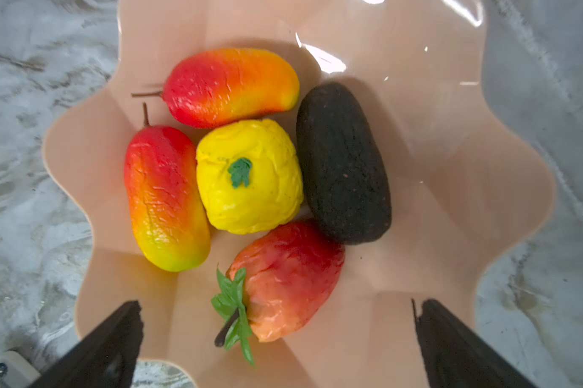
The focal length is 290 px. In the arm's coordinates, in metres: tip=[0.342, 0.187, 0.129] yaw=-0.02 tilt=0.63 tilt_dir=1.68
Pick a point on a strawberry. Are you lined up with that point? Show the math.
Strawberry: pixel (287, 279)
Spot straight below the gripper: (292, 278)
Gap right in the image ≈ -0.003 m
Gap up in the image ≈ 0.000 m
Image right, in the arm's axes = (cos(yaw), sin(yaw)) = (cos(-0.02), sin(-0.02)) = (1.000, -0.020)
Image up, in the arm's axes = (-sin(yaw), cos(yaw)) = (0.020, 1.000)
Move = gap right * image right + gap up * image up = -0.003 * (1.000, -0.020) + 0.000 * (0.020, 1.000) = (-0.003, 0.000) m
Goal = tip + move = (0.342, 0.187) + (-0.003, 0.000) = (0.339, 0.187) m
Distance to move = sqrt((-0.003)^2 + 0.000^2) = 0.003 m
Lined up (within 0.02 m)? 0.003 < 0.02, so yes
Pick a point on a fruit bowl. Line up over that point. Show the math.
Fruit bowl: pixel (453, 210)
Spot straight below the gripper: (292, 278)
Gap right in the image ≈ 0.089 m
Gap up in the image ≈ 0.033 m
Image right, in the arm's axes = (cos(yaw), sin(yaw)) = (cos(-0.02), sin(-0.02)) = (1.000, -0.020)
Image up, in the arm's axes = (-sin(yaw), cos(yaw)) = (0.020, 1.000)
Move = gap right * image right + gap up * image up = 0.089 * (1.000, -0.020) + 0.033 * (0.020, 1.000) = (0.090, 0.031) m
Goal = tip + move = (0.342, 0.187) + (0.090, 0.031) = (0.432, 0.218) m
Distance to move = sqrt(0.090^2 + 0.031^2) = 0.095 m
Lined up before the move (within 0.02 m)? 0.095 >= 0.02, so no
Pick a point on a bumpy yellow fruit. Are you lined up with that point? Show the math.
Bumpy yellow fruit: pixel (247, 177)
Spot straight below the gripper: (292, 278)
Gap right in the image ≈ -0.023 m
Gap up in the image ≈ 0.048 m
Image right, in the arm's axes = (cos(yaw), sin(yaw)) = (cos(-0.02), sin(-0.02)) = (1.000, -0.020)
Image up, in the arm's axes = (-sin(yaw), cos(yaw)) = (0.020, 1.000)
Move = gap right * image right + gap up * image up = -0.023 * (1.000, -0.020) + 0.048 * (0.020, 1.000) = (-0.022, 0.048) m
Goal = tip + move = (0.342, 0.187) + (-0.022, 0.048) = (0.320, 0.235) m
Distance to move = sqrt((-0.022)^2 + 0.048^2) = 0.053 m
Lined up (within 0.02 m)? 0.053 >= 0.02, so no
